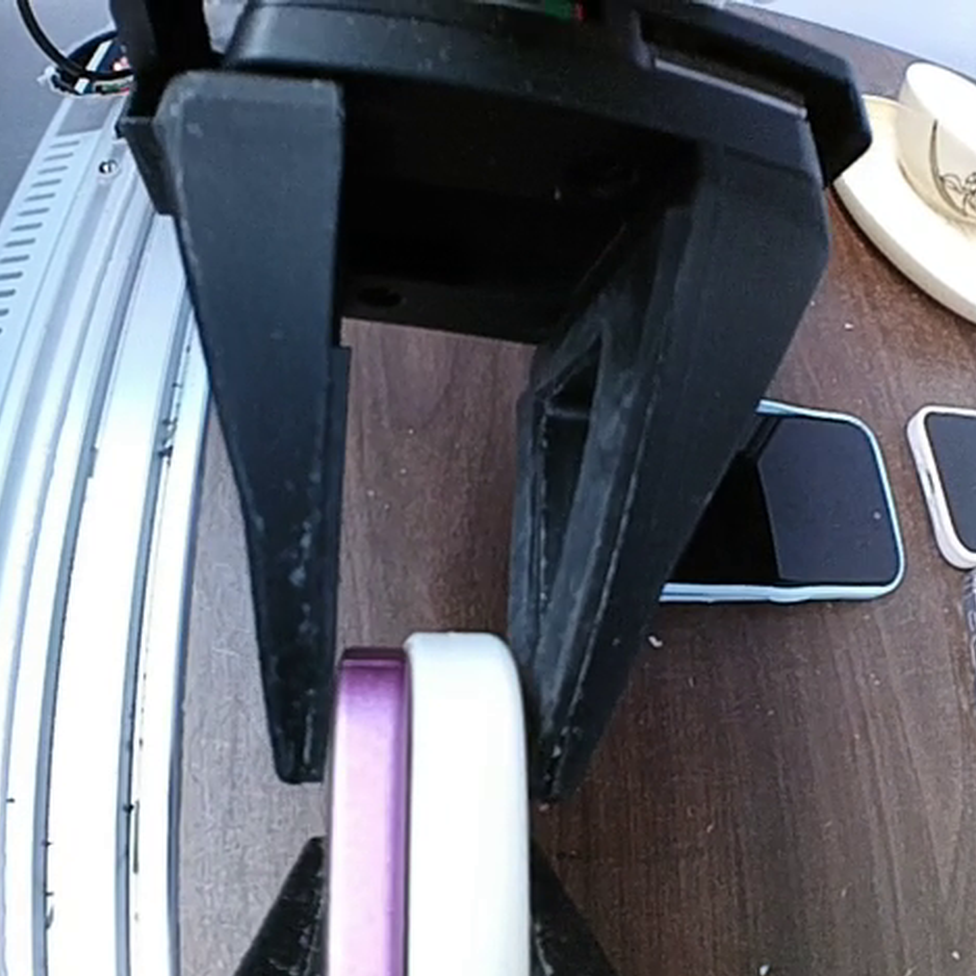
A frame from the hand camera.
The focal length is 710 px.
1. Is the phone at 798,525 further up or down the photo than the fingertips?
up
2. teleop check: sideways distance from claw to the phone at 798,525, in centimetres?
right 13.5cm
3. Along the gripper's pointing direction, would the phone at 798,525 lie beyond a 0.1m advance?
yes
